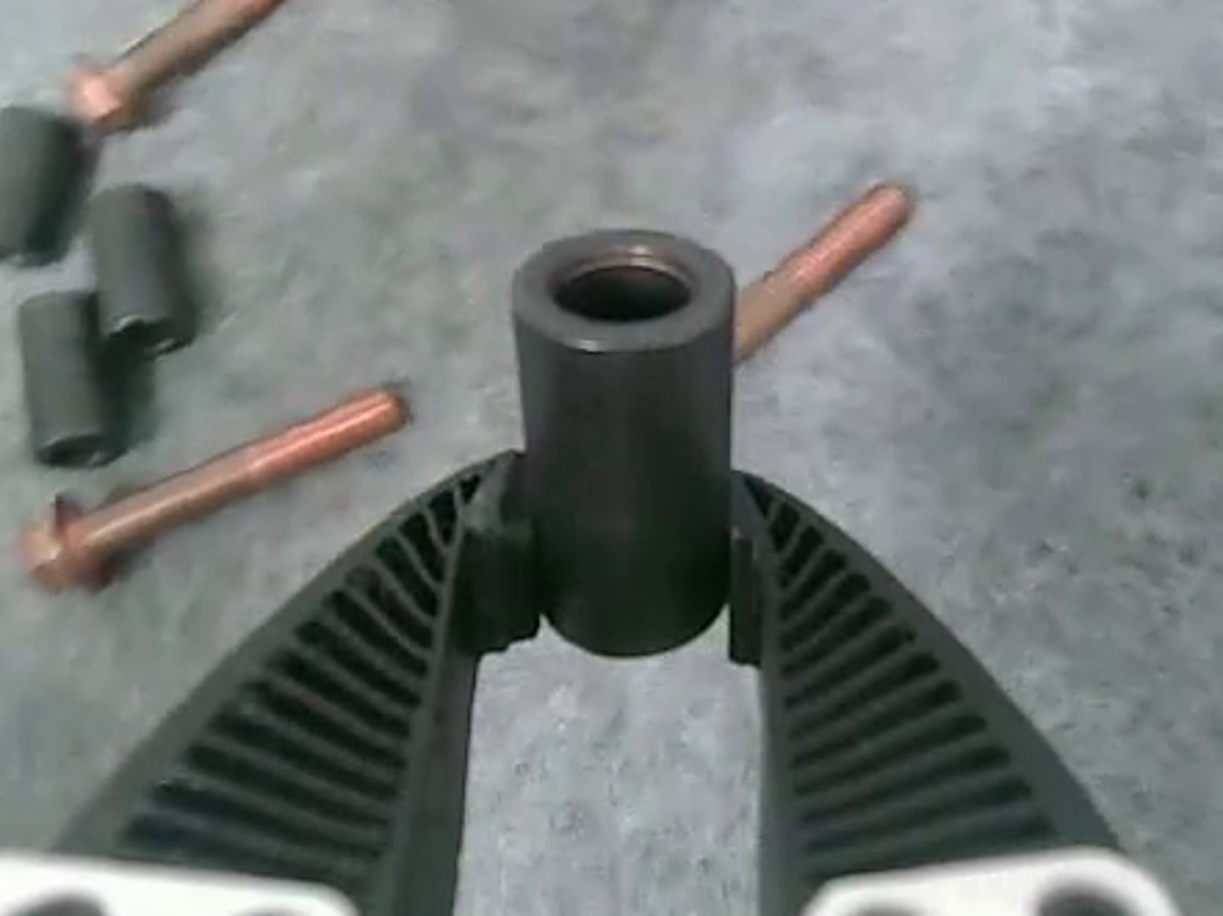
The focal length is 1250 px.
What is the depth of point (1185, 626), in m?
0.211
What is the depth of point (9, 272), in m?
0.278
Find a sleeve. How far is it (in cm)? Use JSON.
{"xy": [623, 391], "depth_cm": 10.7}
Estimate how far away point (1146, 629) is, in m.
0.212
